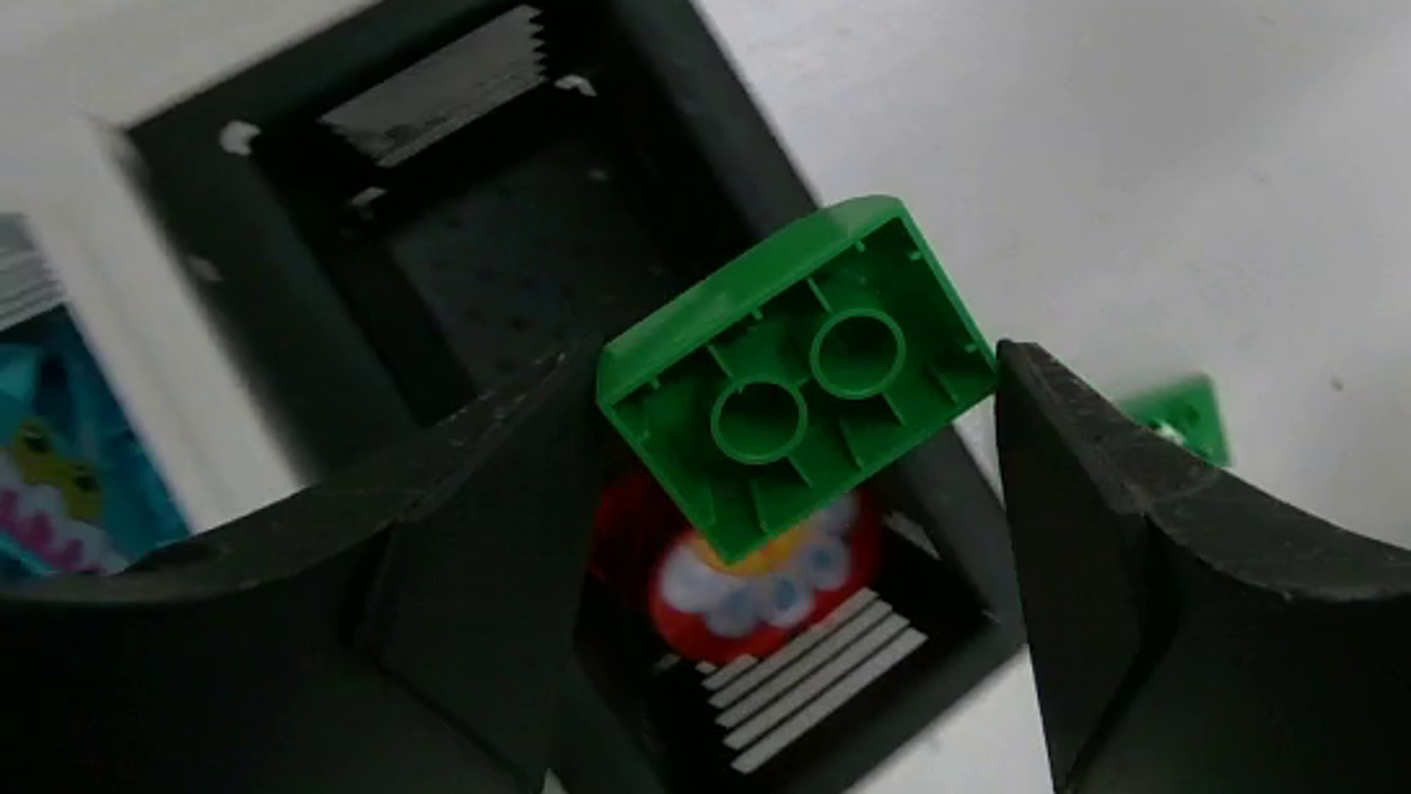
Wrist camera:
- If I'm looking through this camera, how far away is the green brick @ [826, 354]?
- 13.8 cm.
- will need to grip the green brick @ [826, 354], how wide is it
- 4.7 cm.
